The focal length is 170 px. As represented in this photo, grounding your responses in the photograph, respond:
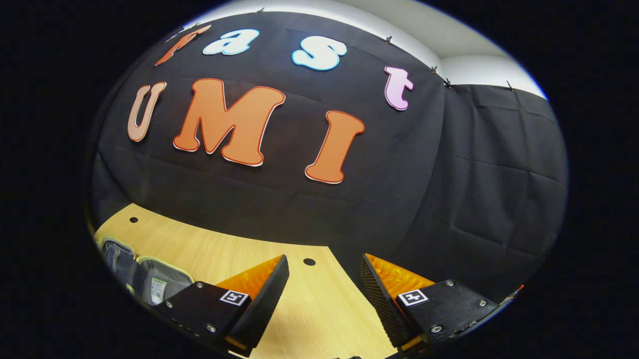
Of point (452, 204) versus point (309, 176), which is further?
point (452, 204)

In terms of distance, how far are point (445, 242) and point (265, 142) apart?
1003mm

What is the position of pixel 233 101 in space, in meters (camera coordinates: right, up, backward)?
(-0.283, 0.293, -0.429)

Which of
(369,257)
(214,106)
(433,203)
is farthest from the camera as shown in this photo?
(433,203)

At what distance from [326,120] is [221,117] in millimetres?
361

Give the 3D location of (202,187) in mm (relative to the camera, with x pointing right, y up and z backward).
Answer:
(-425, -28, -485)

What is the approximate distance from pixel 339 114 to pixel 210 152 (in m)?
0.48

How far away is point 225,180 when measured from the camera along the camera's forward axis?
19.76 inches

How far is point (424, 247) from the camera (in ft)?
2.35

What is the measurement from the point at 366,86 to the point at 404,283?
71.2 centimetres

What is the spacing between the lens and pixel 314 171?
1.909 ft

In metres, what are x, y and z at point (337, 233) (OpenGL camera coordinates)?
(0.083, -0.281, -0.707)

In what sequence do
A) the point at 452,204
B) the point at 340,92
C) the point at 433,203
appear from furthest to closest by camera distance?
the point at 433,203 > the point at 452,204 > the point at 340,92

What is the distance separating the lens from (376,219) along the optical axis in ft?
2.44

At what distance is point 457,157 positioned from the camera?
0.66 metres

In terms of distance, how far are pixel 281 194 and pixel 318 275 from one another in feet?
1.23

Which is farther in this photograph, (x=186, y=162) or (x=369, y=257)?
(x=186, y=162)

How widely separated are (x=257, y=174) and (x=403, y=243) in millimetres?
898

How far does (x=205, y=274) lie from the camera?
0.33 metres

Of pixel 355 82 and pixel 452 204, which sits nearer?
pixel 355 82

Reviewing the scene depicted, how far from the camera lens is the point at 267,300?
76mm

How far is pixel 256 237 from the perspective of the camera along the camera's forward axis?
2.001ft

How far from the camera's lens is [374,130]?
0.62 m
